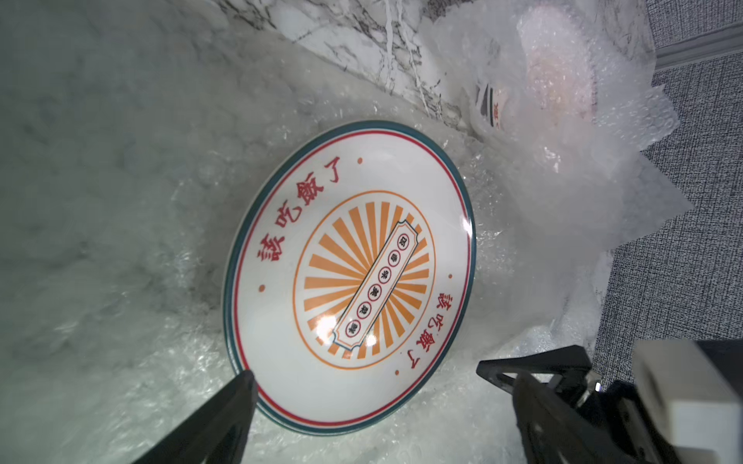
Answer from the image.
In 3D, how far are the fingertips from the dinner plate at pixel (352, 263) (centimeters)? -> 7.5
